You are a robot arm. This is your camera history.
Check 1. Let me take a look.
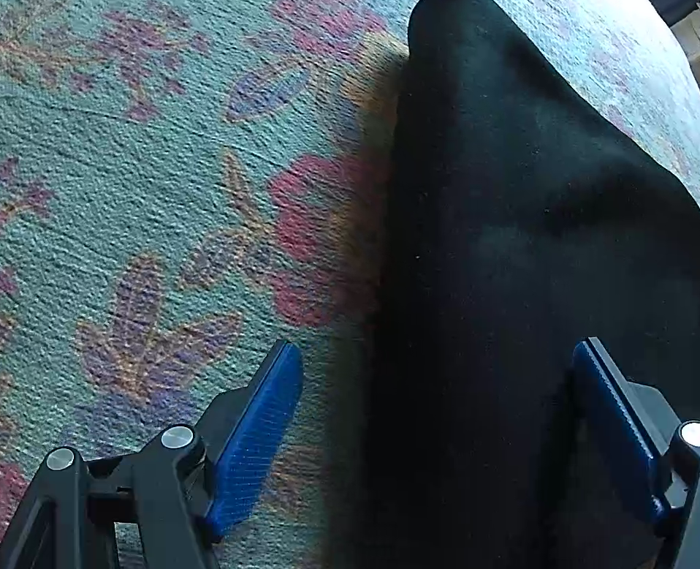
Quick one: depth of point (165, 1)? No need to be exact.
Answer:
Roughly 0.12 meters.
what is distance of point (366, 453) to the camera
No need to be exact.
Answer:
Roughly 0.13 meters.
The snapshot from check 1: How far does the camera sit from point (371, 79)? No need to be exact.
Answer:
Roughly 0.17 meters.
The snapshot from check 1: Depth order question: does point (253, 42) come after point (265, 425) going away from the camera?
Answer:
Yep.
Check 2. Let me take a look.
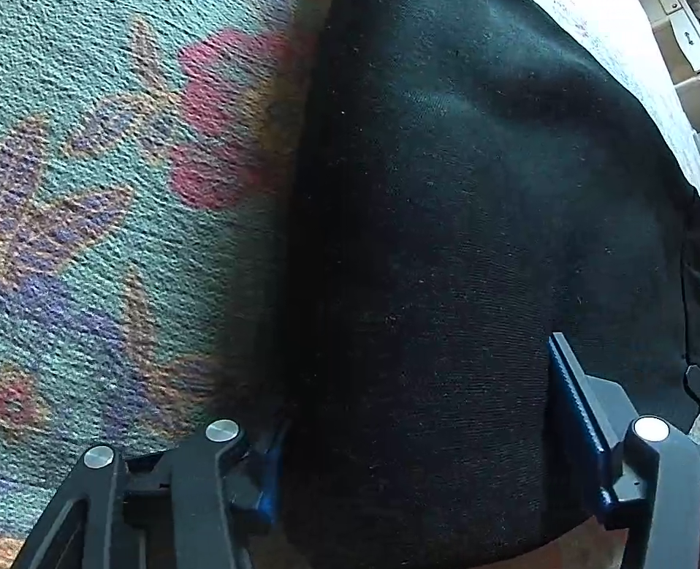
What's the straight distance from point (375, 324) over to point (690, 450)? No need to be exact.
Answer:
Roughly 0.07 meters.
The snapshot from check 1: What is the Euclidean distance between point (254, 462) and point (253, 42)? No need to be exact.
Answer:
Roughly 0.13 meters.
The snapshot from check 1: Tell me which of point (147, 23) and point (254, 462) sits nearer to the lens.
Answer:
Point (254, 462).
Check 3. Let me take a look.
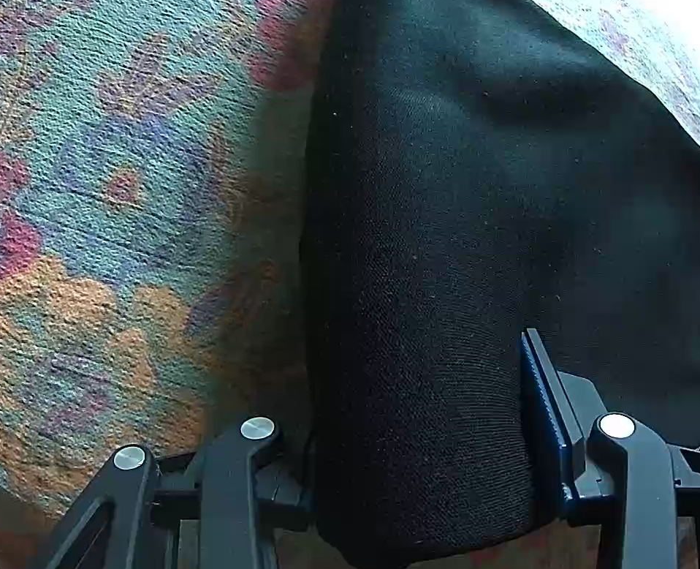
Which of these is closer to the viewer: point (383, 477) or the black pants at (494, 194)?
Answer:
Point (383, 477).
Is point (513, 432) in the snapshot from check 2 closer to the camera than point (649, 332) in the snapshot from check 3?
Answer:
Yep.
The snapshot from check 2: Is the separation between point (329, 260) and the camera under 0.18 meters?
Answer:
Yep.
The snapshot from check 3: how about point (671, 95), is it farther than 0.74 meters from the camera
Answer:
Nope.
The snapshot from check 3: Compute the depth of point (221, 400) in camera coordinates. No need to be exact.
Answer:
Roughly 0.13 meters.
